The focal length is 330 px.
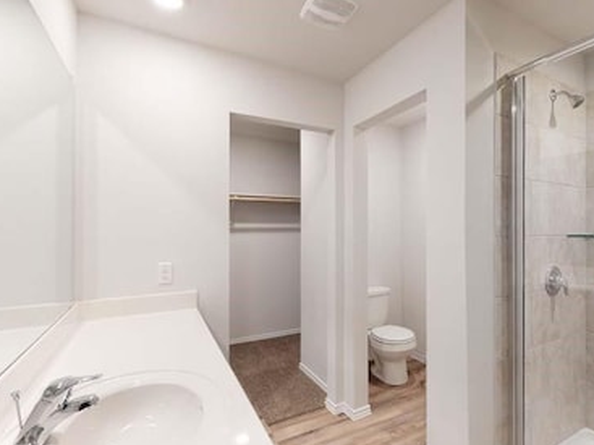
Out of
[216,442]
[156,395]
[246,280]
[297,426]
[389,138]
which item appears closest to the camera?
[216,442]

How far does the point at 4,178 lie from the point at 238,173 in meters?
2.83

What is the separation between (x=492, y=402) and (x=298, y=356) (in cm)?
220

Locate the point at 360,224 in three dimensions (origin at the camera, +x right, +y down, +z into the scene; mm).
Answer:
(473, 14, 2256)

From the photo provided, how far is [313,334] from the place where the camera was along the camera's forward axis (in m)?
2.80

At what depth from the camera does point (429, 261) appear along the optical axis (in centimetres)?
158

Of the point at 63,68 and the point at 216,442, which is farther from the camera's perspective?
the point at 63,68

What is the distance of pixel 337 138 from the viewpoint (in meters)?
2.37

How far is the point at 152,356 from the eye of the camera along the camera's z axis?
4.30ft

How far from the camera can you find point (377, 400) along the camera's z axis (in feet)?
7.82

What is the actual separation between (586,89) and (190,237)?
2393 millimetres

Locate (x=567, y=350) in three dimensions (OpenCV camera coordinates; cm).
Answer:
(155, 73, 162)

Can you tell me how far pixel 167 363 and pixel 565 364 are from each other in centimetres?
201

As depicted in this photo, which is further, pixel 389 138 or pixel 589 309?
pixel 389 138

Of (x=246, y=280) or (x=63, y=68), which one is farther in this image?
(x=246, y=280)

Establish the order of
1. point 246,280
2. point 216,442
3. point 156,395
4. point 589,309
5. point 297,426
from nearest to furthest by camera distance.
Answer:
1. point 216,442
2. point 156,395
3. point 589,309
4. point 297,426
5. point 246,280

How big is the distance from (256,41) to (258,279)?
8.85ft

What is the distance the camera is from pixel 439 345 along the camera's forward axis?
1.49 m

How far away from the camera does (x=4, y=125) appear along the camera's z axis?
1.14 metres

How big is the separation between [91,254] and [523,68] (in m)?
2.27

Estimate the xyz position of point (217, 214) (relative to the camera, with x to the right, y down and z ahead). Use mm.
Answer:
(-425, -45, 2070)

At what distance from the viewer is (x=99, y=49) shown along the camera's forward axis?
6.15ft

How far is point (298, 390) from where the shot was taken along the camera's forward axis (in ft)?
8.69
